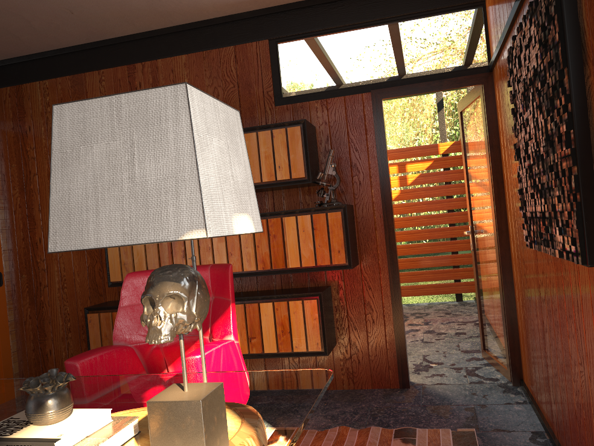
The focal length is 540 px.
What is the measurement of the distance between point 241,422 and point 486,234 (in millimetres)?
2729

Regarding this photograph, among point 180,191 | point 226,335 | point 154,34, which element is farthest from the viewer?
point 154,34

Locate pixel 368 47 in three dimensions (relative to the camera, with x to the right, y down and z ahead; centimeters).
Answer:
(47, -114, 348)

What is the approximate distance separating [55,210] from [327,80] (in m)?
2.80

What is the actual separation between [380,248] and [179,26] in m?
2.07

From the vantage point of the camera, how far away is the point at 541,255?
236cm

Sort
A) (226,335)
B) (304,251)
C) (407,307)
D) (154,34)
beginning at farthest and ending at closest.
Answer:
(407,307) → (154,34) → (304,251) → (226,335)

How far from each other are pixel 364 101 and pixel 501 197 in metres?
1.05

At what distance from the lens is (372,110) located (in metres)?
3.45

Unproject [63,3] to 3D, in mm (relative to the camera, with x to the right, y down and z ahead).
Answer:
(-1415, -1327, 3248)

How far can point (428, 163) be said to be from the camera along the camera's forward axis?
21.4ft

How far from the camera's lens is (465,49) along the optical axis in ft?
10.9

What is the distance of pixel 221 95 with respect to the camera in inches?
146

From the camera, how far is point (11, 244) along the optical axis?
4.13 m

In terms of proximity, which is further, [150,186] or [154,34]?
[154,34]

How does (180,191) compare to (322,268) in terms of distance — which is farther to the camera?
(322,268)

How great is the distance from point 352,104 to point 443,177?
3319 millimetres

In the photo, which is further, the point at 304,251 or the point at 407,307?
the point at 407,307

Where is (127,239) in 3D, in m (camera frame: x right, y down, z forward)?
(-0.30, 0.03, 0.94)

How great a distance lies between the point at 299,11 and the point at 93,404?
2.84 metres

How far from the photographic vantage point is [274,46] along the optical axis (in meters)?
3.61

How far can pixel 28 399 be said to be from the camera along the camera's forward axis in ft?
3.98

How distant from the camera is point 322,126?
139 inches
